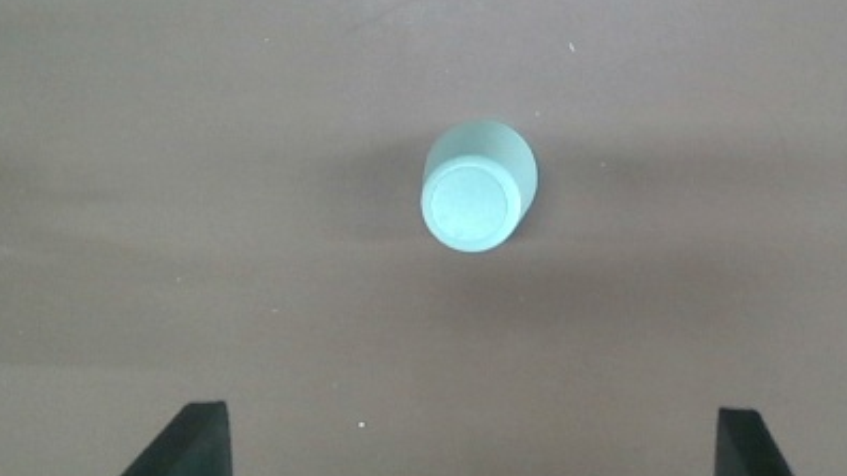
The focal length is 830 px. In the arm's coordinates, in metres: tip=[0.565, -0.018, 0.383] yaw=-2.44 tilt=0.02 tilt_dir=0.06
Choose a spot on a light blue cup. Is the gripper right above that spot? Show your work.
Light blue cup: at (481, 165)
Going straight down, the gripper lands at: (520, 168)
Offset right in the picture ≈ -0.020 m
Offset up in the picture ≈ 0.007 m
Picture right, in the arm's axes = (cos(yaw), sin(yaw)) = (cos(-2.44), sin(-2.44)) = (-0.764, -0.645)
Picture up, in the arm's axes = (-sin(yaw), cos(yaw)) = (0.645, -0.764)
Move = offset right × picture right + offset up × picture up = -0.020 × (-0.764, -0.645) + 0.007 × (0.645, -0.764) = (0.020, 0.008) m
New position = tip + move = (0.565, -0.018) + (0.020, 0.008) = (0.585, -0.010) m
Length of the move = √(0.020² + 0.008²) = 0.022 m
Lined up (within 0.02 m)? 0.022 ≥ 0.02, so no
